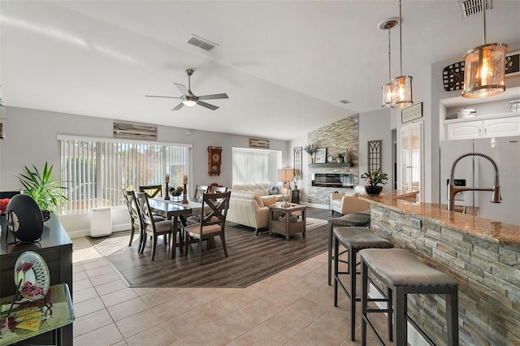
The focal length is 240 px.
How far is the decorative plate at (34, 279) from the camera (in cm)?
105.8
